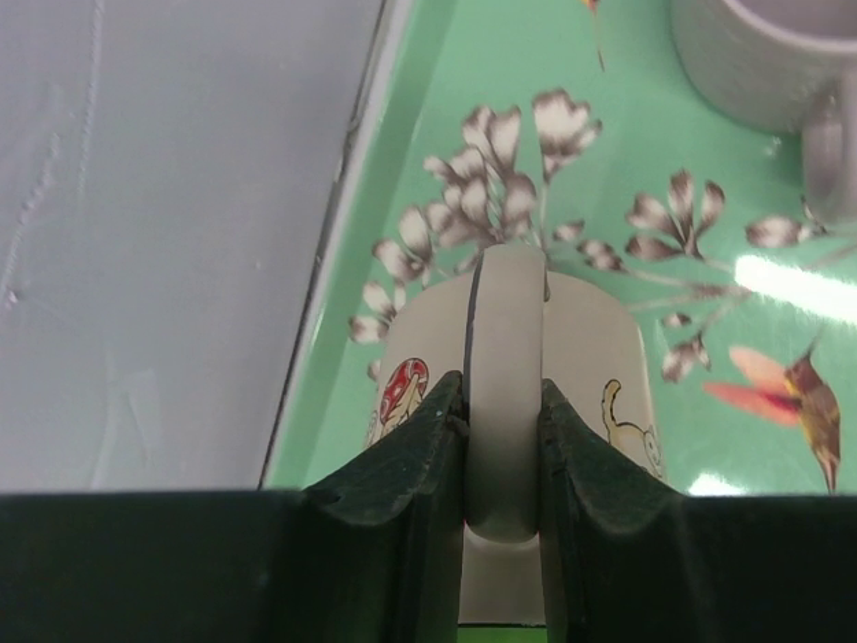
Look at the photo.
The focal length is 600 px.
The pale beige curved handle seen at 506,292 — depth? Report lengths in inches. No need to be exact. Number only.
5
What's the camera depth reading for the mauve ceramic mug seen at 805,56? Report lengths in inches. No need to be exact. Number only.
6
